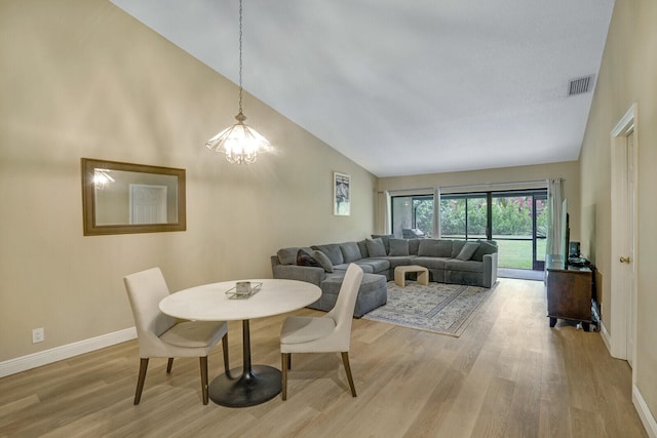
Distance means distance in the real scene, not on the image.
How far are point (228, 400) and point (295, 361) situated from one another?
2.39 ft

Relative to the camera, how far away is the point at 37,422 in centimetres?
200

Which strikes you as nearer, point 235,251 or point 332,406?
point 332,406

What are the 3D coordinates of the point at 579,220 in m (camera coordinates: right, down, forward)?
(4.80, 0.02, 6.00)

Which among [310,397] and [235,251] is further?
[235,251]

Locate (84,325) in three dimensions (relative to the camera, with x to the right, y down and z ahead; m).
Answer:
(-2.37, 1.04, 3.06)

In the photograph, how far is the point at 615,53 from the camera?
272cm

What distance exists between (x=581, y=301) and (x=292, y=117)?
4.70 metres

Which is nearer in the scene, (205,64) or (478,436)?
(478,436)

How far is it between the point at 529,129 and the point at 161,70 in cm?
529

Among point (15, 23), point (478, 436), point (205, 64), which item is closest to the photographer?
point (478, 436)

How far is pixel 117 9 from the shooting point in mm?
3213

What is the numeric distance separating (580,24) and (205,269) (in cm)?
470

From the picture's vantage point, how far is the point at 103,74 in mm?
3146

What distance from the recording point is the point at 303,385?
2406 mm

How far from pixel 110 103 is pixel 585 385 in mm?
4882

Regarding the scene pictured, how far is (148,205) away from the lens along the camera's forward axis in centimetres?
351

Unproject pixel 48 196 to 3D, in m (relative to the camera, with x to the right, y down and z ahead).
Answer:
(-2.52, -0.20, 2.83)

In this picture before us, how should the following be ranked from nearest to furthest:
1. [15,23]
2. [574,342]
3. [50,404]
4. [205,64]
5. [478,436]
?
[478,436], [50,404], [15,23], [574,342], [205,64]

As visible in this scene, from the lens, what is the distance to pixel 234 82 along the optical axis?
4.39 metres

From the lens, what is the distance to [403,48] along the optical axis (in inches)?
133

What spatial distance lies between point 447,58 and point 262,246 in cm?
349

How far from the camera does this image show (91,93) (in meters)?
3.08
